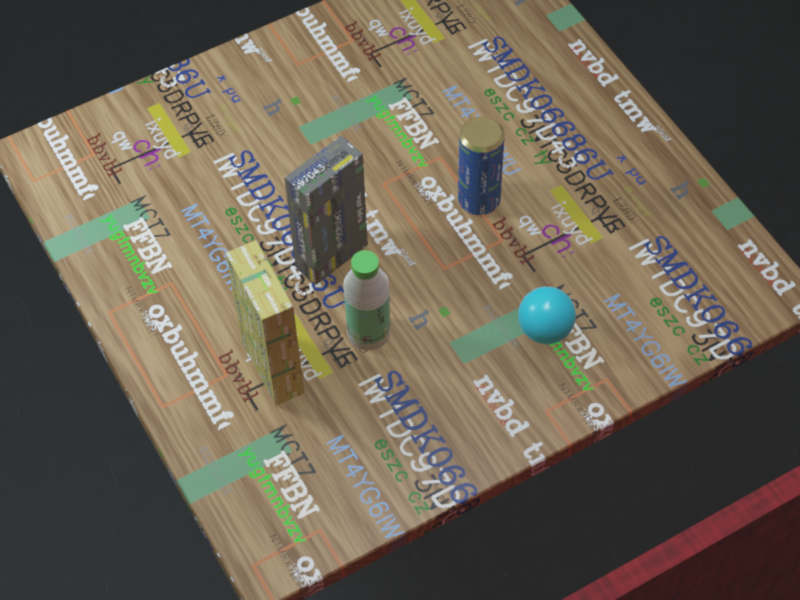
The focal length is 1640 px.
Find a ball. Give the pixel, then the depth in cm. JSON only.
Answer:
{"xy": [547, 315], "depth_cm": 186.6}

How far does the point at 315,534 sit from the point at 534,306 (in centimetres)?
35.9

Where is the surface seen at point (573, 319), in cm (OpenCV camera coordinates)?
(19.9, 2.2, 188.3)

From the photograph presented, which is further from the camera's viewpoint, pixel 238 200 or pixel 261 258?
pixel 238 200

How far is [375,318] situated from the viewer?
1.860 metres

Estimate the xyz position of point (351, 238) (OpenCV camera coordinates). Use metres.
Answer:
(-0.058, -0.073, 1.955)

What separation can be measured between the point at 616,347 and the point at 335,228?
35.6 centimetres

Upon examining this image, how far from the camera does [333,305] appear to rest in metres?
1.951

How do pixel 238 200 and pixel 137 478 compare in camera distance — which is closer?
pixel 238 200

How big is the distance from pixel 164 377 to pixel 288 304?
0.245 metres

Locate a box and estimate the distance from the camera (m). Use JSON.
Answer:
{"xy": [327, 209], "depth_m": 1.868}

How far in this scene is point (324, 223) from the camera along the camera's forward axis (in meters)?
1.884

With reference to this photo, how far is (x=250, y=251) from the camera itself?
176.9 centimetres

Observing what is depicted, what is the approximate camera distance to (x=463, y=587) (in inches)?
98.86

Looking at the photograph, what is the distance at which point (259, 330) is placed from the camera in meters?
1.765

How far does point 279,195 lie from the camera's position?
204.0 centimetres

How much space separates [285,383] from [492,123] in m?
0.392

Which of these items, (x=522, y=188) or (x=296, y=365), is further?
(x=522, y=188)

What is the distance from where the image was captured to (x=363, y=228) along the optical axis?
6.433 ft
